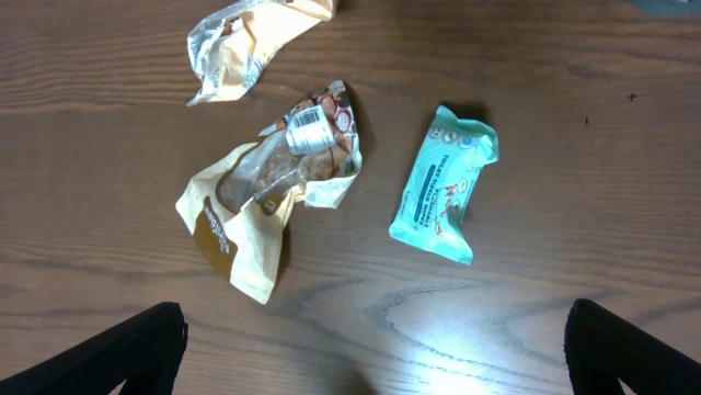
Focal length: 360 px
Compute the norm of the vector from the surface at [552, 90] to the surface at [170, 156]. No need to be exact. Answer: about 39 centimeters
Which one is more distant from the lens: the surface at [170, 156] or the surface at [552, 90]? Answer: the surface at [170, 156]
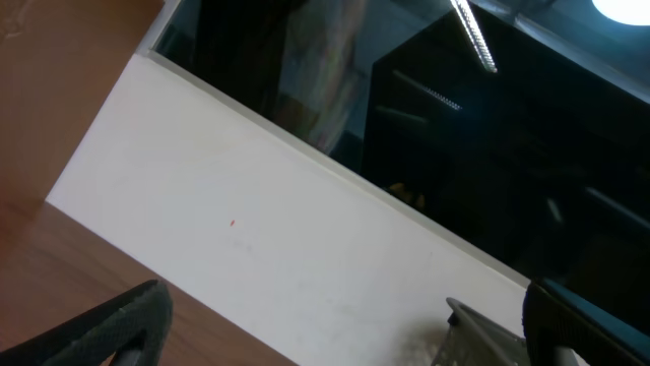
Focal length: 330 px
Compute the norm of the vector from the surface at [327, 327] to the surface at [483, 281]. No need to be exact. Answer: about 31 centimeters
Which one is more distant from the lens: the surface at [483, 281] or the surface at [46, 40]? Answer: the surface at [483, 281]
